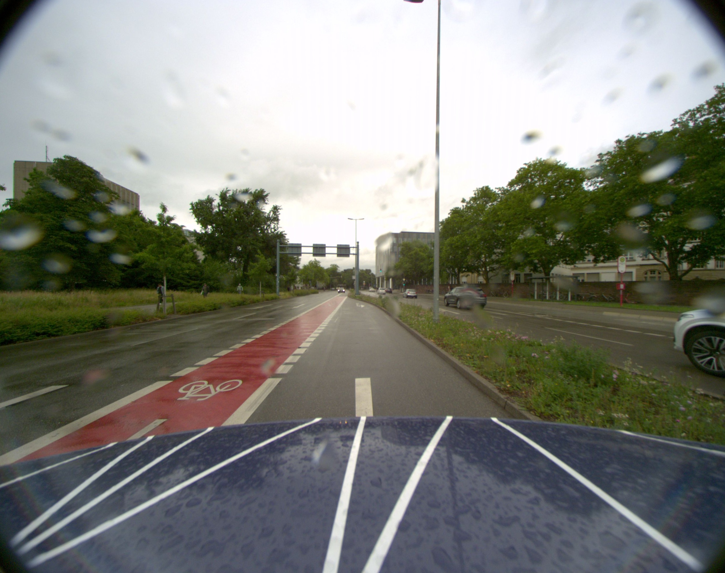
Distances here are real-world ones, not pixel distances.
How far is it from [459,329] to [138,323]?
14.0 metres

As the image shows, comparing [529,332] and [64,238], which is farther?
[64,238]

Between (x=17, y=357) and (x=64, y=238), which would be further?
(x=64, y=238)

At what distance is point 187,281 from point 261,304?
14.4 m

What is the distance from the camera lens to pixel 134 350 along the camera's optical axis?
282 inches

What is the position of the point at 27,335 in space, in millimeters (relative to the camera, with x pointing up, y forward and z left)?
(-1357, 7469, 9862)

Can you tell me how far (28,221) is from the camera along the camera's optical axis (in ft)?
57.6

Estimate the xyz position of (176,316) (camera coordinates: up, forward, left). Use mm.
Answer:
(-1500, 14262, 10529)

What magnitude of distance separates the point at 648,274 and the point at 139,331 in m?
70.9

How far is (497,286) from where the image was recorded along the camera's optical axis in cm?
4072

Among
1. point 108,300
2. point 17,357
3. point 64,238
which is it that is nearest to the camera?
point 17,357

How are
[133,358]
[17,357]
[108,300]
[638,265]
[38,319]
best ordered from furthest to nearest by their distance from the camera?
1. [638,265]
2. [108,300]
3. [38,319]
4. [17,357]
5. [133,358]

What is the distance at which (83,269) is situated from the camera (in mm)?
18905

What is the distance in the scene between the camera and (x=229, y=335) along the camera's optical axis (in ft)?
30.3

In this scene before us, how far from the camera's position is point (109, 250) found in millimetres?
20037

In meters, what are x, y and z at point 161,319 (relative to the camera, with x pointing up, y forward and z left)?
(-1.49, 12.75, 10.14)

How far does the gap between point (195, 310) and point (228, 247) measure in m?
30.7

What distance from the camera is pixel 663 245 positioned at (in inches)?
891

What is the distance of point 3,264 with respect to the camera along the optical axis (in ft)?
67.2

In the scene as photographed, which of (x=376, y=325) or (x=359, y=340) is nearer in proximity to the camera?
(x=359, y=340)

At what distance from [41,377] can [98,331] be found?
5.93 meters

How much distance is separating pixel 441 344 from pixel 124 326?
41.4 feet

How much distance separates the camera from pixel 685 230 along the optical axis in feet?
62.1
